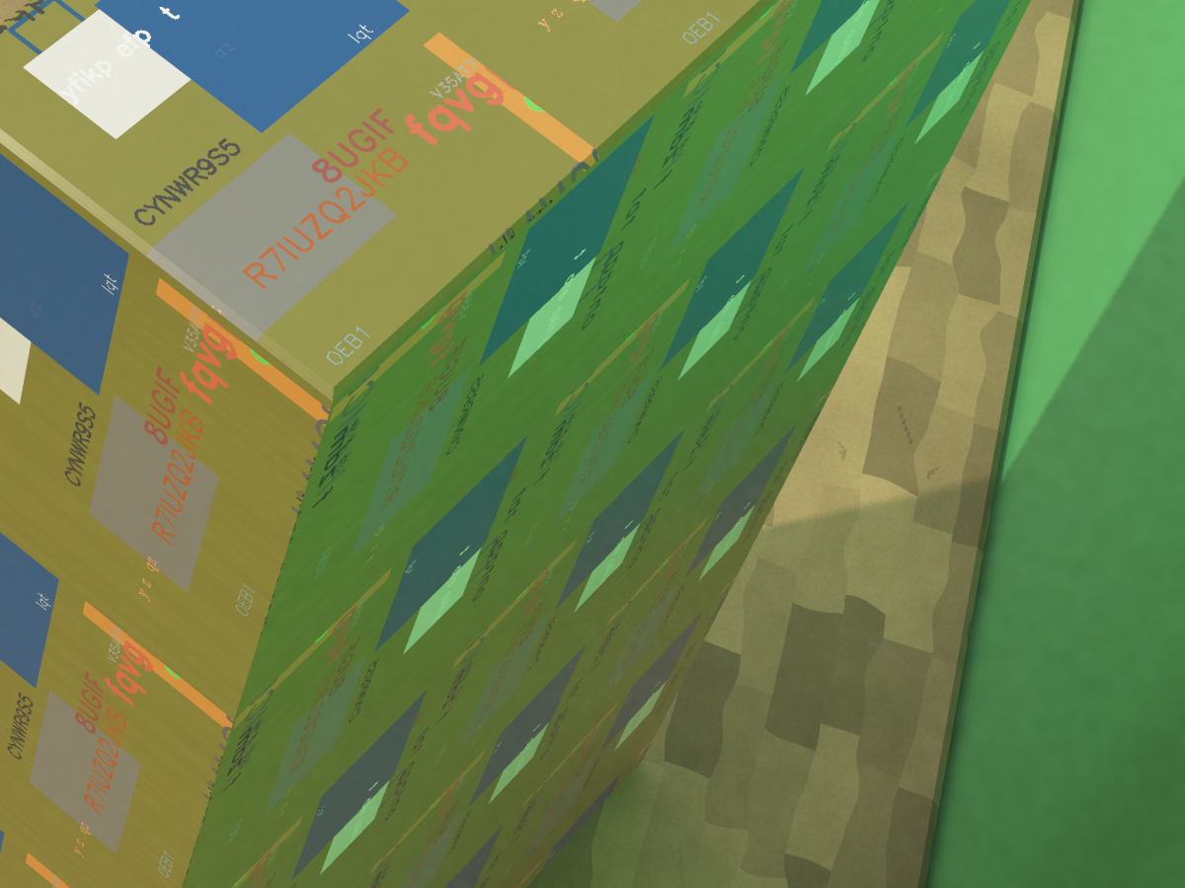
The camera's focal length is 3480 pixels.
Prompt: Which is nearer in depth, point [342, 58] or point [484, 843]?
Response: point [342, 58]

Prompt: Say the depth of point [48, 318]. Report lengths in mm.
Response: 363

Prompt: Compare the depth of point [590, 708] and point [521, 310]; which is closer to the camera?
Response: point [521, 310]

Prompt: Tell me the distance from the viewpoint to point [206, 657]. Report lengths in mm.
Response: 386

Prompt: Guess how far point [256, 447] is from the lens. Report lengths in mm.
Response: 353

